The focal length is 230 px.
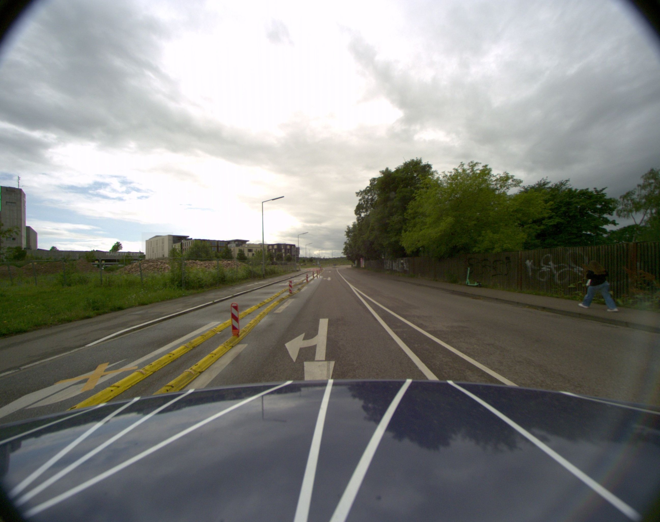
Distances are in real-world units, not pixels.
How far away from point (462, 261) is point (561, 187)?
54.2 m

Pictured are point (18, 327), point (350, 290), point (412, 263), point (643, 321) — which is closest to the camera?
point (18, 327)

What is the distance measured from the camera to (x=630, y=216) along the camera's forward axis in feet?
158

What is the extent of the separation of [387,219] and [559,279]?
1668 cm

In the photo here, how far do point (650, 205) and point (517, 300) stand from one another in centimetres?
6762

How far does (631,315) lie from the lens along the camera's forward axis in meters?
6.84

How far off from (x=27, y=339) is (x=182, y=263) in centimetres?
729

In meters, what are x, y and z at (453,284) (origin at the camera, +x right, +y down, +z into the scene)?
(8.43, 1.41, 16.04)

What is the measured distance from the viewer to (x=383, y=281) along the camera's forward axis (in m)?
21.1

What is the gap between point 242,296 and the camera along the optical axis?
41.8 ft

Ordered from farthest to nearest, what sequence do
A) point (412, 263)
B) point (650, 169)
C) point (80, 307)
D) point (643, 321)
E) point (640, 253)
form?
point (650, 169) → point (412, 263) → point (80, 307) → point (640, 253) → point (643, 321)

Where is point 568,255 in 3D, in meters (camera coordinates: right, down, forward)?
(9.54, -0.33, 9.34)

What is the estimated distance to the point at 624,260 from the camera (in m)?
7.63

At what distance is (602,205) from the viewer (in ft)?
143

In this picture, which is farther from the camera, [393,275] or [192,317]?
[393,275]

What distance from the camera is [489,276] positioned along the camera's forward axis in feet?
44.4

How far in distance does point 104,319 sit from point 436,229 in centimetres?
1629

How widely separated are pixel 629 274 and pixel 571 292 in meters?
2.21

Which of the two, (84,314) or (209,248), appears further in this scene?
(209,248)

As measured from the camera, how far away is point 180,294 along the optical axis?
11690mm

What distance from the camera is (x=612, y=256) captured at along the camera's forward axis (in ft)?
26.2

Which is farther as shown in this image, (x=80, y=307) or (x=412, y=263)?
(x=412, y=263)

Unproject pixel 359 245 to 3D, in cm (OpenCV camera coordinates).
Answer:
(445, -279, 3675)
